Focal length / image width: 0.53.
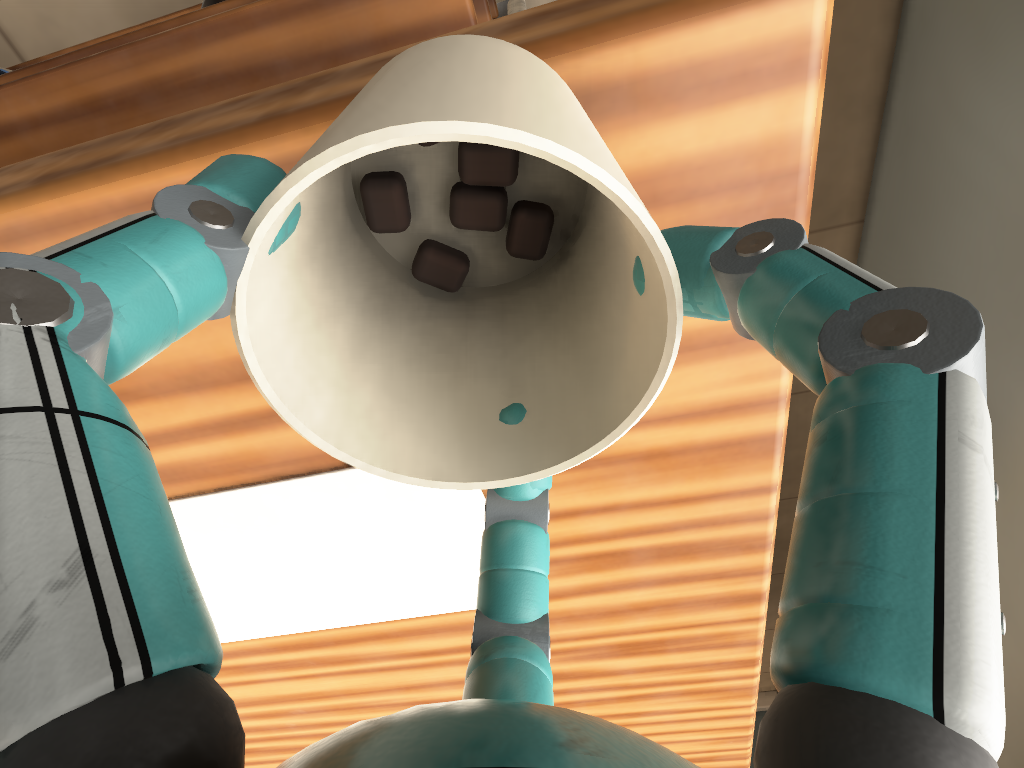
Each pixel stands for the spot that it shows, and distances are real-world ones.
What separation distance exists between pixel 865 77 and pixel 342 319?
49.02 inches

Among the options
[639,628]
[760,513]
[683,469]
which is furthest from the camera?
[639,628]

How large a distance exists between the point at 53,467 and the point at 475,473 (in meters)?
0.09

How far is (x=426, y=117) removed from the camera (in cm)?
8.2

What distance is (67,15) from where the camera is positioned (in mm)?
950

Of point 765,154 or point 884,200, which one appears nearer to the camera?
point 765,154

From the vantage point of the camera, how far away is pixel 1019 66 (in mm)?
747

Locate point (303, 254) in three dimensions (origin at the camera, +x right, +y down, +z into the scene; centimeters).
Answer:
(-4.8, -3.0, 13.0)

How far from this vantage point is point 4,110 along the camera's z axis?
49.1 cm

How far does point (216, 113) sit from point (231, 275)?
0.632ft

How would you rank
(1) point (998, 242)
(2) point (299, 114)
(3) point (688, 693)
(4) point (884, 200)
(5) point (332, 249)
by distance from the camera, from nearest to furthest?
(5) point (332, 249) → (2) point (299, 114) → (3) point (688, 693) → (1) point (998, 242) → (4) point (884, 200)

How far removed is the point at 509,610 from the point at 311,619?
14.69 inches

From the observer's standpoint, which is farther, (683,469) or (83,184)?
(683,469)

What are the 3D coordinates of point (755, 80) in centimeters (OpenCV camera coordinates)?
(8.3, -10.4, 19.3)

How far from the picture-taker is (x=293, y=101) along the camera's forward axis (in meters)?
0.22

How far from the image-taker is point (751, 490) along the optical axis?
1.134 ft

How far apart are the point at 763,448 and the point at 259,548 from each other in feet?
1.06

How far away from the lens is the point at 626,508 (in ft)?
1.17

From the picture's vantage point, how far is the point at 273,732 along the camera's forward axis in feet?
2.07

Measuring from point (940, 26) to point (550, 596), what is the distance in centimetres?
106.0

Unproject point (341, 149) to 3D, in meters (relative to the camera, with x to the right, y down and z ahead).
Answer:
(-0.025, -0.034, 0.082)

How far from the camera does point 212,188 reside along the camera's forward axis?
0.312 feet

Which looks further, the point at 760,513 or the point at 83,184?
the point at 760,513
